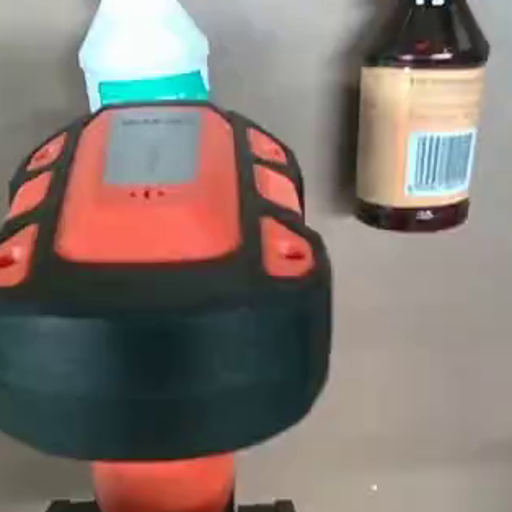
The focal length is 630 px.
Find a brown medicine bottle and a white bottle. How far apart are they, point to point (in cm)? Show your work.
Brown medicine bottle: pixel (429, 51), depth: about 21.1 cm
White bottle: pixel (144, 51), depth: about 20.7 cm
Gap across the image: about 9.6 cm
Depth gap = 21.1 - 20.7 = 0.4 cm
Total distance = sqrt(gap across the image^2 + depth gap^2) = sqrt(9.6^2 + 0.4^2) = 9.6 cm
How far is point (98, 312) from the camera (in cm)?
8.2
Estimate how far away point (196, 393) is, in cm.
8.6
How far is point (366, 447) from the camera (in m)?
0.342
